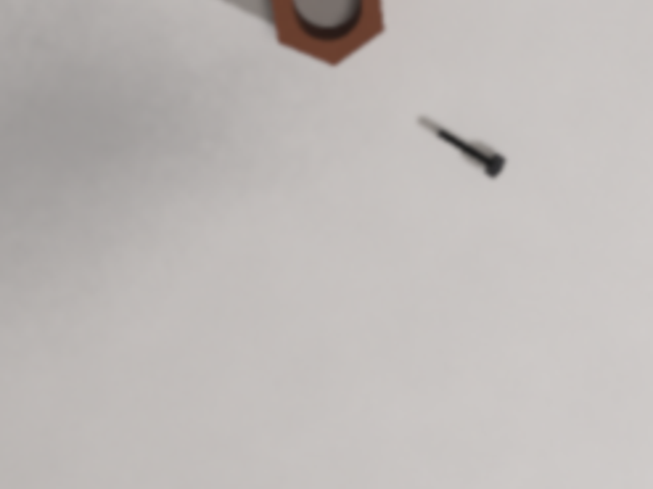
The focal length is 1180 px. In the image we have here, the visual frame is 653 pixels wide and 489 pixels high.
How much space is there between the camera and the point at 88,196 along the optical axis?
18.42 inches

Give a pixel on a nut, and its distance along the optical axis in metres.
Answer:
(310,33), 0.424 metres

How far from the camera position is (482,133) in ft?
1.50

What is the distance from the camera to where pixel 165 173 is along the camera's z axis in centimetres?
46.4

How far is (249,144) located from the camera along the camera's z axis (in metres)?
0.46

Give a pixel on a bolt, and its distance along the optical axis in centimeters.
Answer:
[471,151], 45.3 centimeters

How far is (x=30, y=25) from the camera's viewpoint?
0.44 m

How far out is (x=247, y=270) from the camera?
18.97 inches
